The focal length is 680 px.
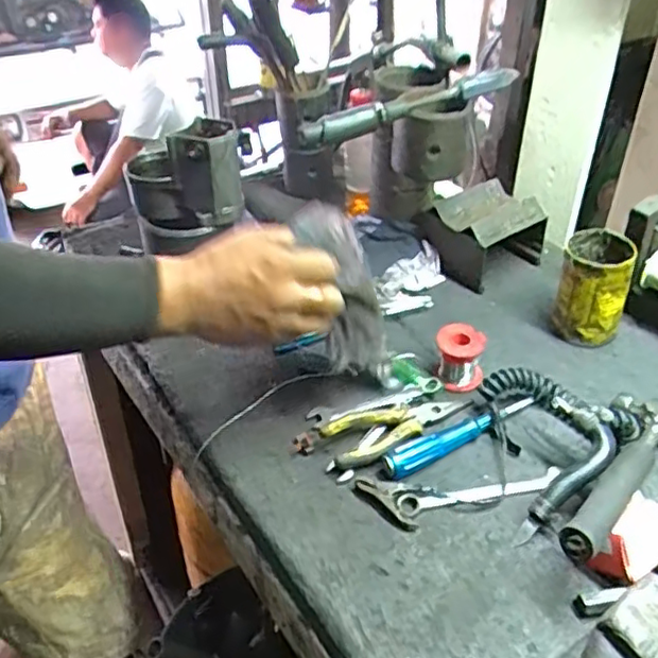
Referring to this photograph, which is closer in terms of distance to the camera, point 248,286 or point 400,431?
point 248,286

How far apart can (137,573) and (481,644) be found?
1081mm

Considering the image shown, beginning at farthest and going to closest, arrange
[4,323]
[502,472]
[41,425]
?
[41,425]
[502,472]
[4,323]

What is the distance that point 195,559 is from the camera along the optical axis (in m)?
1.152

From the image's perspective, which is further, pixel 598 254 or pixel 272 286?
pixel 598 254

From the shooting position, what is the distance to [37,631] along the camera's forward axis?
2.448 feet

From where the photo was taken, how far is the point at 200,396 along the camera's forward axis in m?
0.769

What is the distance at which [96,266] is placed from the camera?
0.514 metres

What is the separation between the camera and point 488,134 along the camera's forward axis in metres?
2.519

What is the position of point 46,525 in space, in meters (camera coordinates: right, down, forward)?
(-0.302, 0.210, 0.723)

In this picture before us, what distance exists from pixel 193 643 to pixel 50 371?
4.318 ft

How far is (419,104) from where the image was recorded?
0.774 metres

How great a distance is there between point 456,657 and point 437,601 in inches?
1.92

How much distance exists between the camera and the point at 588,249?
2.560 feet

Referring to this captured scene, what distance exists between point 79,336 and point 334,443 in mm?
274

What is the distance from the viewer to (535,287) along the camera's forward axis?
2.889 feet

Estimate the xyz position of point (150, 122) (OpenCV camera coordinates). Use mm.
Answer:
(-679, -784, 2571)

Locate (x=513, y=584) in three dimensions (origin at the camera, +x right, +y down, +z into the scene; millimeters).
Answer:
(150, 208, 553)

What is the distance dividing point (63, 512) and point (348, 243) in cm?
44.0

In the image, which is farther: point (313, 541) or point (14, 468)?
point (14, 468)

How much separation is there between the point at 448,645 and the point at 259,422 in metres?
0.298

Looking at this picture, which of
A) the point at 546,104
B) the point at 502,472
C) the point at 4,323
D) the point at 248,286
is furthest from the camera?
the point at 546,104

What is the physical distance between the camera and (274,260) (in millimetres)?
564
